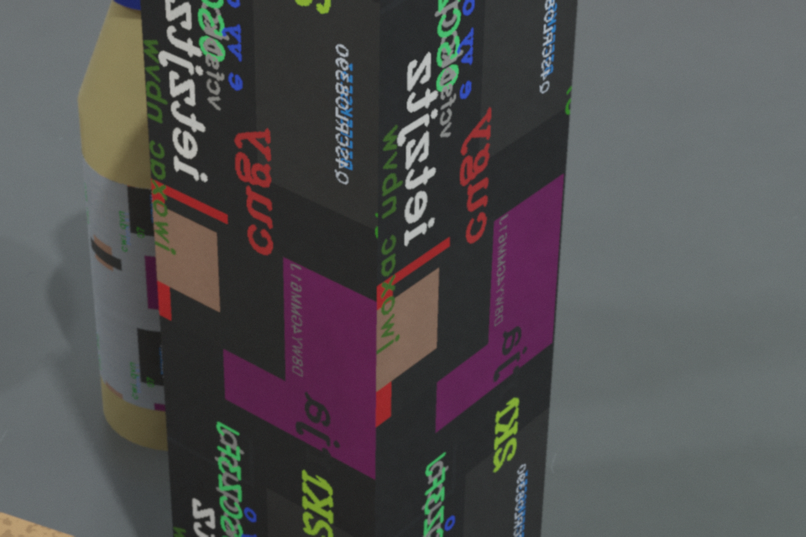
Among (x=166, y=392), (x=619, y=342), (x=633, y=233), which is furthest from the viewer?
(x=633, y=233)

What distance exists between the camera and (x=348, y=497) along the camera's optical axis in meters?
0.492

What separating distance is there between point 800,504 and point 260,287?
20.7 cm

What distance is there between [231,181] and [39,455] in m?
0.184

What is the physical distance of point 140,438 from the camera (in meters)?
0.625

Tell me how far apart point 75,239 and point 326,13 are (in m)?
0.311

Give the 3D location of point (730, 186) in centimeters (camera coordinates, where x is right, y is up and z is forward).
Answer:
(11.8, 2.9, 75.3)

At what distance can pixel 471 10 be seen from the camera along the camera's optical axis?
17.37 inches

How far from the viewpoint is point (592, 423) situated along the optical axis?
63.9 centimetres

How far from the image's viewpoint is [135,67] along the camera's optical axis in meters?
0.560

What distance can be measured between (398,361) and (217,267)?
0.049 metres

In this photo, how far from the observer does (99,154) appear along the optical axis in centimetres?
57.5

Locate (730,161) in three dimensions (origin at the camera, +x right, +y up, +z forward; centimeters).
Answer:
(11.9, 3.9, 76.7)

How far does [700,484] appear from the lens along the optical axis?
2.020 ft

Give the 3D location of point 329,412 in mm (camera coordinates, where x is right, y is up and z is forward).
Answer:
(-17, -33, 483)

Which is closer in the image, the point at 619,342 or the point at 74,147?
the point at 619,342

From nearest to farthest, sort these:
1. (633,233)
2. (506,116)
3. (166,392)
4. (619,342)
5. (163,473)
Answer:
(506,116)
(166,392)
(163,473)
(619,342)
(633,233)

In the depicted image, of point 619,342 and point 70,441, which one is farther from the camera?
point 619,342

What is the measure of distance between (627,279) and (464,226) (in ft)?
0.784

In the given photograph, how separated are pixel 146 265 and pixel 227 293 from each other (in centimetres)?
10.5

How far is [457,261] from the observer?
0.476 metres

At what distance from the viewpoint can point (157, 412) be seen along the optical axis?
61.7 cm
